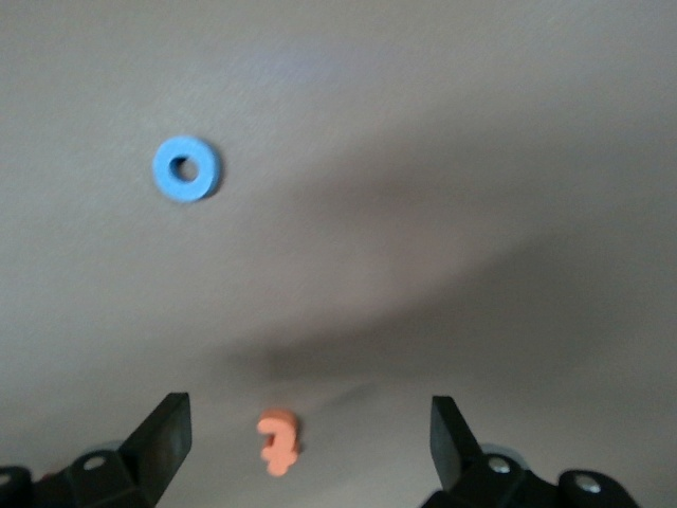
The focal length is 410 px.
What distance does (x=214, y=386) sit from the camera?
0.191 m

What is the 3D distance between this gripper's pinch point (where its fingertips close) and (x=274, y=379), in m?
0.033

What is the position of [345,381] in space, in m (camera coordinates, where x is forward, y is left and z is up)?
(0.189, -0.002, -0.058)

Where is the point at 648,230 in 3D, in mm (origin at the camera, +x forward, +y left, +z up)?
(171, -130, 11)

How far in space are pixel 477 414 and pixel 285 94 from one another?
16.6 cm

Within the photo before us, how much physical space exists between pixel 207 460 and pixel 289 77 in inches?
7.13

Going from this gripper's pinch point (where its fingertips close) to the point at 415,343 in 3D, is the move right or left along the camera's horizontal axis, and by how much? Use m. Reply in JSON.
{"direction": "right", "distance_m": 0.044}

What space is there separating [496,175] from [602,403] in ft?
0.392

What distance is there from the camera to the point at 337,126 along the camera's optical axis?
6.46 inches

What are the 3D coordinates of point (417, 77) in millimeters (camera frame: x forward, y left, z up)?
(160, -30, 70)

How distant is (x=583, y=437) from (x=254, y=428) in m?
0.157

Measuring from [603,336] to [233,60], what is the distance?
0.197 meters

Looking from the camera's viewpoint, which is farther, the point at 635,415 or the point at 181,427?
the point at 635,415

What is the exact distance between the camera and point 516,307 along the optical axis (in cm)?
18.0

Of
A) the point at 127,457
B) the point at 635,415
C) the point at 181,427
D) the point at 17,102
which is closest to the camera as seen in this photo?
the point at 127,457

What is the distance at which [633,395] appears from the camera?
0.616ft

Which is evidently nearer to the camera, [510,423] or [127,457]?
[127,457]

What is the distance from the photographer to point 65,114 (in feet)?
0.541

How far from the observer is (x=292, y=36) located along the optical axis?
0.157 meters

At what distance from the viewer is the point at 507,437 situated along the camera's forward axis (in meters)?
0.194

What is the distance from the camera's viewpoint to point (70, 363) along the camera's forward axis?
0.620 feet

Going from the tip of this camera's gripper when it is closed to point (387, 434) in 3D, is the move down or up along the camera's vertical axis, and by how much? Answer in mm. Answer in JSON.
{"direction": "down", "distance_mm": 26}

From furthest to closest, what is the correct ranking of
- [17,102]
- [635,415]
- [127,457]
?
[635,415] > [17,102] > [127,457]

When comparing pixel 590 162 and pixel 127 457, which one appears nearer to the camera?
pixel 127 457

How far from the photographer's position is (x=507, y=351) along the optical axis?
18.4 cm

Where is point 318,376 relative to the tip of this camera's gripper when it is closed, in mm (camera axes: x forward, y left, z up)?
(25, -1, 4)

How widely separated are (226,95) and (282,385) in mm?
129
